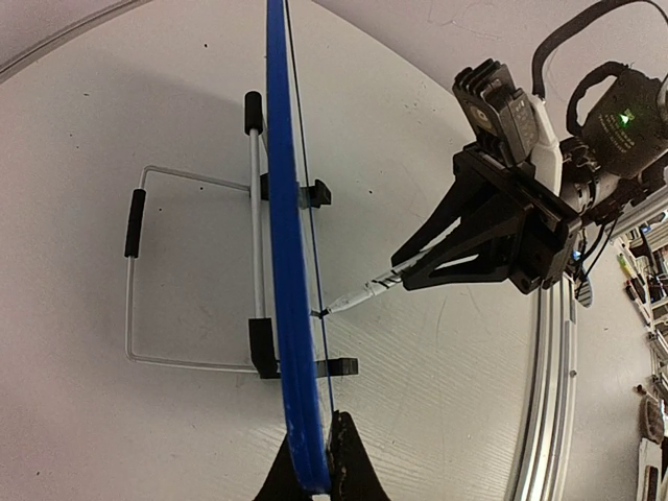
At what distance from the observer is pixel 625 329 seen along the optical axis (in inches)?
21.86

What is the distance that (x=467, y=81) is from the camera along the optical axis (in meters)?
0.152

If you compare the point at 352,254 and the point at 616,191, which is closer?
the point at 616,191

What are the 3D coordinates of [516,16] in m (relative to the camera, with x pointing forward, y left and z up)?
(0.469, -0.332, 0.396)

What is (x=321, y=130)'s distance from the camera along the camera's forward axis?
1.315ft

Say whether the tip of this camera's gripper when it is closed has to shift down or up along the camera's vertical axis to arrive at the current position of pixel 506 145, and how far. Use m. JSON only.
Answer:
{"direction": "up", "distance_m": 0.102}

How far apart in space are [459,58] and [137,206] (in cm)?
60.9

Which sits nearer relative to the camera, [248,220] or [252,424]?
[252,424]

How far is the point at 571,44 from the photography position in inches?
18.16

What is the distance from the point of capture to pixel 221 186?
1.023ft

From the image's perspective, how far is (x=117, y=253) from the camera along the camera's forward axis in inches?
9.64

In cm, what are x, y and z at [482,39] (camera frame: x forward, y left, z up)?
(52.7, -28.5, 37.0)

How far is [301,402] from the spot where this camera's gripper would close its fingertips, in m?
0.048

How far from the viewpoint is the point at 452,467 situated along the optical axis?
27.9cm

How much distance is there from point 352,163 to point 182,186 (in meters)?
0.192

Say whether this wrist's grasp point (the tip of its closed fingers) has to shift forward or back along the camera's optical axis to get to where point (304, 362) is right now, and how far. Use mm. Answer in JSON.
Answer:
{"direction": "back", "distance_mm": 38}

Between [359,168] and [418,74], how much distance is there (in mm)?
322

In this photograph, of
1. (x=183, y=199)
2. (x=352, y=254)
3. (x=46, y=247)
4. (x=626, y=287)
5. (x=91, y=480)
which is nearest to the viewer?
(x=91, y=480)

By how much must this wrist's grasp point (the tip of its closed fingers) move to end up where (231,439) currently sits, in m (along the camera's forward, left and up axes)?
(0.128, 0.067, -0.088)

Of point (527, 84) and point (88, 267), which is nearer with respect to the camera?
point (88, 267)

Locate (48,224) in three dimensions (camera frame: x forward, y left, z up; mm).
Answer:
(226, 222, 15)

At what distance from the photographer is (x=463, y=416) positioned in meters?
0.310

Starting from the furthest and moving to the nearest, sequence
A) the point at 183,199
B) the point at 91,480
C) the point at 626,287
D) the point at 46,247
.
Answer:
the point at 626,287, the point at 183,199, the point at 46,247, the point at 91,480

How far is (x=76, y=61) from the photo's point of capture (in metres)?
0.299

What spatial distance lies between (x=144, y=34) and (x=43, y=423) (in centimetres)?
43.4

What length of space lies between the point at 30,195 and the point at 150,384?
0.188 meters

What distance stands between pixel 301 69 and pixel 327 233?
0.251 m
